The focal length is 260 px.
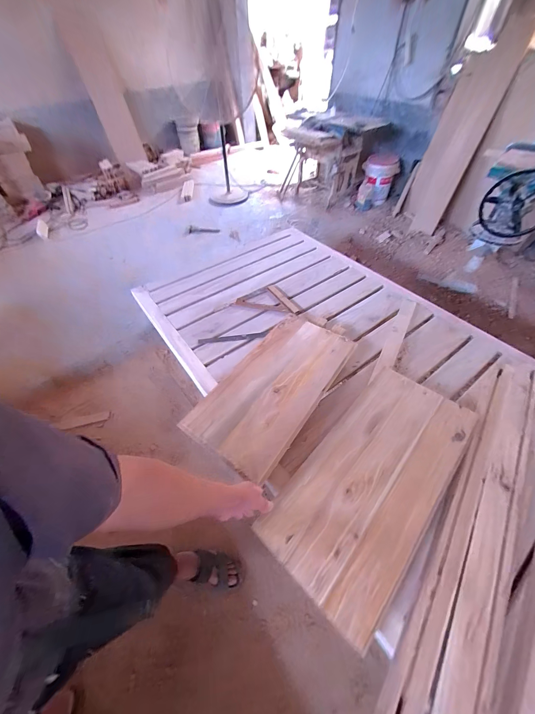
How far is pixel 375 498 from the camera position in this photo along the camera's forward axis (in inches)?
26.01

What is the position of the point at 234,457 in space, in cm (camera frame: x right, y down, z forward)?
(-9.0, 27.1, 71.0)

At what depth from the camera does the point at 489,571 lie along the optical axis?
21.40 inches

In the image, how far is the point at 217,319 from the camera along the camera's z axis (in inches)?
45.50

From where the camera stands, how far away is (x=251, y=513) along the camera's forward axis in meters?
0.619

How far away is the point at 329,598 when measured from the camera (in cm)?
54.3

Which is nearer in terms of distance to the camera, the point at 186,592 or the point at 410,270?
the point at 186,592

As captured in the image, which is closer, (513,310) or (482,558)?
(482,558)

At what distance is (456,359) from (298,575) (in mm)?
910

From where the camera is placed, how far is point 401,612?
0.557 m

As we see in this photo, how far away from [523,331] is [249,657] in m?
2.293

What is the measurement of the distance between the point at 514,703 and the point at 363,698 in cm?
55.2

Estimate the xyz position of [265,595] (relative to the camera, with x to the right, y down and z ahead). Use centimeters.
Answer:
(-0.7, 87.4, 97.0)

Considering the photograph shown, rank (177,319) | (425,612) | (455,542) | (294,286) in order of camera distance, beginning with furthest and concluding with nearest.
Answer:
(294,286) → (177,319) → (455,542) → (425,612)

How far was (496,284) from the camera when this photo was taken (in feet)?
6.220

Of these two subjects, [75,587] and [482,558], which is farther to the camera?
[482,558]

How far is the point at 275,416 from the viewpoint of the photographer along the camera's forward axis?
2.607ft

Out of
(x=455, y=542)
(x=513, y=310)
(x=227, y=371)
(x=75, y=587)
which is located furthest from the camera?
(x=513, y=310)

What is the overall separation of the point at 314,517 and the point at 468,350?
34.58 inches

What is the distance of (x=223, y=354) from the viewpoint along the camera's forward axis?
1.028 meters

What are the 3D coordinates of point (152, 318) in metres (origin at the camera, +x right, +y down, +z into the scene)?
(-0.512, -0.172, 1.177)

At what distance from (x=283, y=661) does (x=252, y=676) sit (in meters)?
0.108

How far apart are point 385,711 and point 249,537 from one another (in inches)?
26.49
